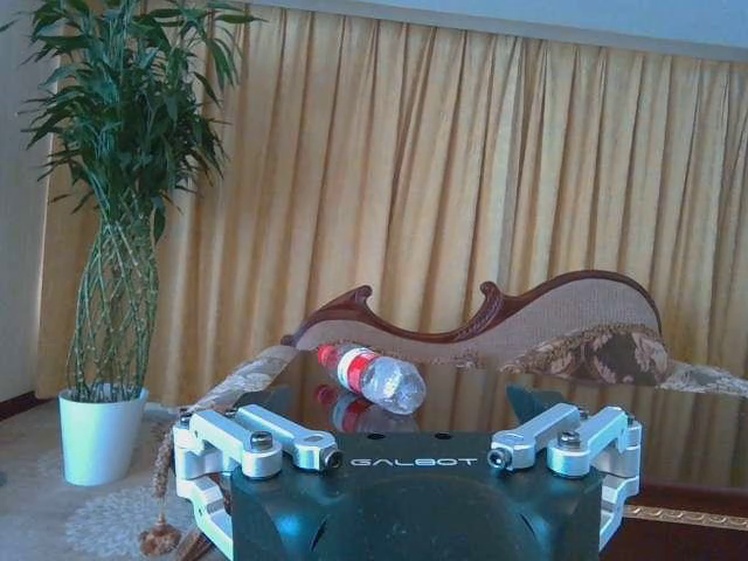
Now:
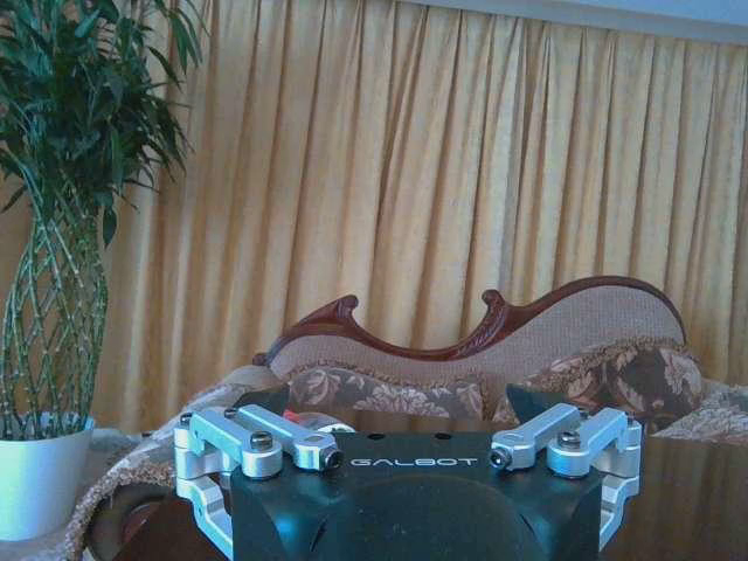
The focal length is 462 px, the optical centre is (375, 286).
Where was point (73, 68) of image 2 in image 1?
[135, 94]
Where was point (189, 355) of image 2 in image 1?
[222, 339]
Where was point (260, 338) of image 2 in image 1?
[284, 322]
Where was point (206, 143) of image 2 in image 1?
[237, 151]
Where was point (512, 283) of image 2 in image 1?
[510, 275]
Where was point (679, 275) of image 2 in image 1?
[664, 269]
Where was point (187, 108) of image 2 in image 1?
[225, 123]
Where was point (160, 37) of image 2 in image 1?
[201, 61]
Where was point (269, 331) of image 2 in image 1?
[293, 316]
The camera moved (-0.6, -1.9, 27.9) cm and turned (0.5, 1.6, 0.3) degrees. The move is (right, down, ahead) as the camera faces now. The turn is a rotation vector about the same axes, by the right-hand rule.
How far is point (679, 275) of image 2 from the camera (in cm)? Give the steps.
Match in image 1: (664, 269)
Lens distortion: small
Without the rotation = (664, 269) rotated by (-0.5, -1.6, -0.3) degrees = (646, 272)
Shift in x = 646 - 679 = -33 px
Pixels from centre = 646 - 375 = 271 px
Depth = (focal length * move right - pixels from centre * move ahead) / shift = (462 * (-0.6) - 271 * 27.9) / (-33) = (-277.2 - 7560.9) / (-33) = -7838.1 / (-33) = 237.5 cm
